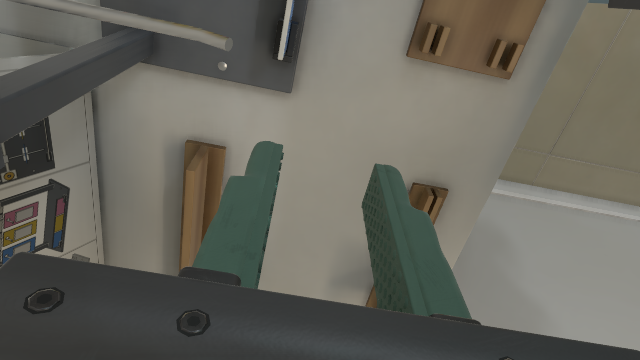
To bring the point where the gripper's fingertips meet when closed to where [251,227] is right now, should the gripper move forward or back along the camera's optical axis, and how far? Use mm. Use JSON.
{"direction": "back", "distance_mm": 54}

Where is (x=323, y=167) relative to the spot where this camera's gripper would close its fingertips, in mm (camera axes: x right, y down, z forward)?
(2, -11, 258)

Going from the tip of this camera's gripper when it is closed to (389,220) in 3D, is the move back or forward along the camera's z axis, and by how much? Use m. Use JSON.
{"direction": "back", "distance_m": 0.036}

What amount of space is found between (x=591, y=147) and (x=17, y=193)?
156.5cm

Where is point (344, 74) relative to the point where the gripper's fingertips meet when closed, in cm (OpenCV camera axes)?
(2.1, -9.6, 21.0)

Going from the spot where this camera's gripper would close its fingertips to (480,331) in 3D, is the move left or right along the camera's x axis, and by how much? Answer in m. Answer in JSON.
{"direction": "right", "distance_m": 0.026}

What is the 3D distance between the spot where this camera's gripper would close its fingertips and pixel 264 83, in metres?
0.229

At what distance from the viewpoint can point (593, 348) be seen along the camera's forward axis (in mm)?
70

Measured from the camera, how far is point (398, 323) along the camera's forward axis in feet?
0.214

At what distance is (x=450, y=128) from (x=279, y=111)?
171mm

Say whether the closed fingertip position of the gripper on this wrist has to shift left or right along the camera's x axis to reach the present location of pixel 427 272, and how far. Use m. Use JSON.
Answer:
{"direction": "right", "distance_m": 0.025}

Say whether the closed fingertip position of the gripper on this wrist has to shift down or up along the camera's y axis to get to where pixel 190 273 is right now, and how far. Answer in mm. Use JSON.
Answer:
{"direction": "down", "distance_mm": 20}

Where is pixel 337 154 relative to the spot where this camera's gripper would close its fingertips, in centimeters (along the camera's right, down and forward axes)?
(1.7, -2.5, 25.1)

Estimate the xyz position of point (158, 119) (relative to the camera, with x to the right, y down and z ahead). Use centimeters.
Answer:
(-15.9, -6.0, 38.4)

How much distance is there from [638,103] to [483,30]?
128.9 cm

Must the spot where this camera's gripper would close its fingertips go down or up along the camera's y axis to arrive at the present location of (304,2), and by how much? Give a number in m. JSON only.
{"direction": "up", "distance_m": 0.146}

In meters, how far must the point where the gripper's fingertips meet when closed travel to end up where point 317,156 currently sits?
0.253

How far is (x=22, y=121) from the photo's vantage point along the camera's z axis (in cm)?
19.0

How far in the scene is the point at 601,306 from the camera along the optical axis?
91.2cm

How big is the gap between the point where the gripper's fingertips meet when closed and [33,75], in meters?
0.169
